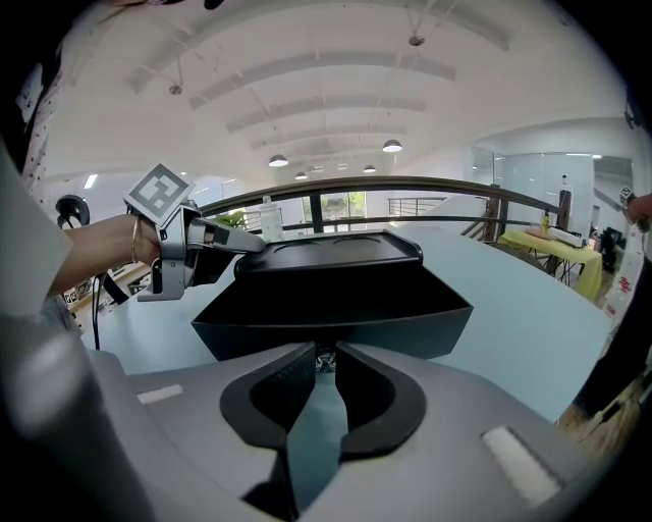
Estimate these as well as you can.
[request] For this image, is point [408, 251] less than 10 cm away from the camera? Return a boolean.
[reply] false
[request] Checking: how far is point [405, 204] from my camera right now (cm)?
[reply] Approximately 554.2 cm.
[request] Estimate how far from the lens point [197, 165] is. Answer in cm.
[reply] Depth: 307.6 cm.
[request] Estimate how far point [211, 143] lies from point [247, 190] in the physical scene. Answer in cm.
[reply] Around 257.3 cm, point to point.
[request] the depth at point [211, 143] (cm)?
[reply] 300.6 cm.
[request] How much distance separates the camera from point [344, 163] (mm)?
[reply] Depth: 6102 mm.
